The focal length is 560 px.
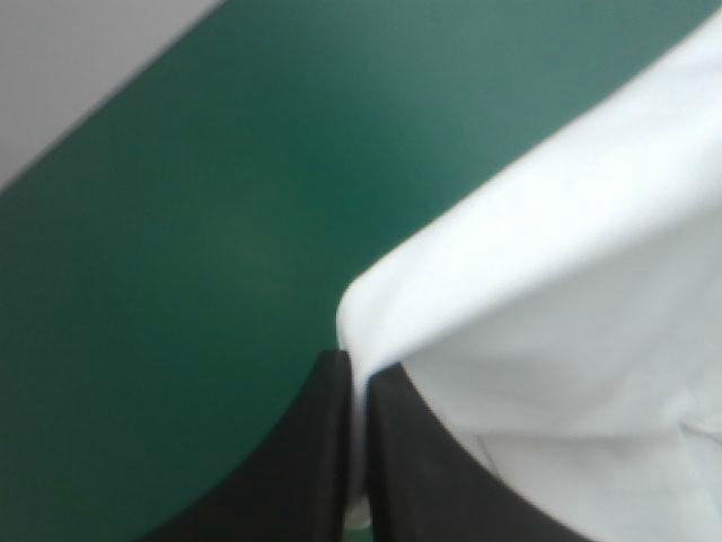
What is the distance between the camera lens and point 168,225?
360 mm

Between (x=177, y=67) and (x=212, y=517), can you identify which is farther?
(x=177, y=67)

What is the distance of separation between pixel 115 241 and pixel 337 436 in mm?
333

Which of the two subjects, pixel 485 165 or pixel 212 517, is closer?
pixel 212 517

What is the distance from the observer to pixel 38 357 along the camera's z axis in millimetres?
383

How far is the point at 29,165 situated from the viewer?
0.431 metres

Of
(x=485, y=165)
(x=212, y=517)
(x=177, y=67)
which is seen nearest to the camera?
(x=212, y=517)

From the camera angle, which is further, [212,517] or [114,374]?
[114,374]

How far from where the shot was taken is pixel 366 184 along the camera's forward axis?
1.007ft

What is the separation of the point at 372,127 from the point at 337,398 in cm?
23.7

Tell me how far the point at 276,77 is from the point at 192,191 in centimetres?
9.0

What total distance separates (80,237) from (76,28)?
172 mm

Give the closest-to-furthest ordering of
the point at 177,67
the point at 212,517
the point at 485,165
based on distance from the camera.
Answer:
1. the point at 212,517
2. the point at 485,165
3. the point at 177,67

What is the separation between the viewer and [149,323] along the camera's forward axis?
1.145 feet

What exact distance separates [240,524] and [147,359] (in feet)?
1.016

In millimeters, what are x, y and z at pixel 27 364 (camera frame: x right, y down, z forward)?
(-225, 83, 387)

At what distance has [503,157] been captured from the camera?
10.98 inches

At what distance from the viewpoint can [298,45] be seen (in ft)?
1.135

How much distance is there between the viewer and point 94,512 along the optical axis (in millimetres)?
339

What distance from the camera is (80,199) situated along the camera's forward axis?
399mm

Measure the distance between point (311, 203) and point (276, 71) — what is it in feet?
0.303

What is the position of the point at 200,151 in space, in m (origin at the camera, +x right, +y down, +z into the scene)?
(-0.101, -0.059, 0.361)

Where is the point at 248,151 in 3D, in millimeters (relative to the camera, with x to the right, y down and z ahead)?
(-66, -56, 344)
